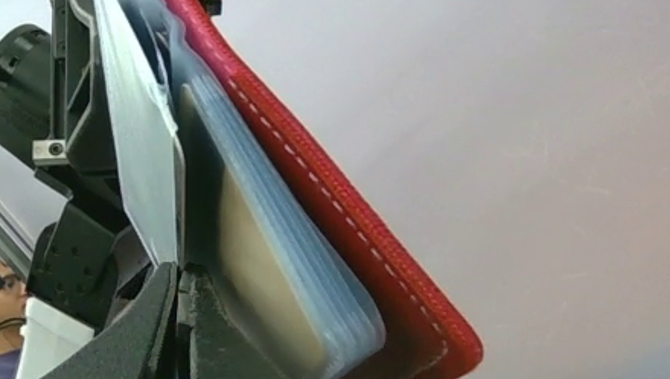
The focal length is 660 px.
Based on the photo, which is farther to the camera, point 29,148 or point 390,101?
point 390,101

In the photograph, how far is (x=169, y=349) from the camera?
0.10m

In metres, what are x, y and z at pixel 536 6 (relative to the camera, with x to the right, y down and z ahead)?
(0.179, -0.166, 0.641)

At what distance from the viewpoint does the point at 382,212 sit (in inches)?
27.31

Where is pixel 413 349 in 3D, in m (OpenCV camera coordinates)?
(0.013, 0.027, 0.116)

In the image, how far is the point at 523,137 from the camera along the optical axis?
0.67 m

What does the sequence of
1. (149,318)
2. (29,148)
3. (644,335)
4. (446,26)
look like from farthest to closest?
1. (644,335)
2. (446,26)
3. (29,148)
4. (149,318)

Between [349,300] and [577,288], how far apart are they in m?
0.63

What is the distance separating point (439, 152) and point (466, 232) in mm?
85

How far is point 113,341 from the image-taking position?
93 mm

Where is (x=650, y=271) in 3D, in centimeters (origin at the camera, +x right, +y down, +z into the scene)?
(29.3, 7.8, 68.3)

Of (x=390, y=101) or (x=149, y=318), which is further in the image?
(x=390, y=101)

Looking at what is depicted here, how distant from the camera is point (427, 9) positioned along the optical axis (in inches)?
25.54

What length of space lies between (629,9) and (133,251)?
1.639ft

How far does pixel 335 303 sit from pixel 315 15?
578 millimetres

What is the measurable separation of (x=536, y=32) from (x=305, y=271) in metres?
0.59

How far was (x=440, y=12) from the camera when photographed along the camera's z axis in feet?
2.13

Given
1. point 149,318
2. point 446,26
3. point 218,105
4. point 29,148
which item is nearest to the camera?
point 149,318

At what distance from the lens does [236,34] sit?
66.9cm

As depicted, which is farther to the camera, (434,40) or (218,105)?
(434,40)

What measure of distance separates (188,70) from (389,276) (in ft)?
0.19

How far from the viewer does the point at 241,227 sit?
0.12 meters

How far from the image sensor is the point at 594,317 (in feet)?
2.29
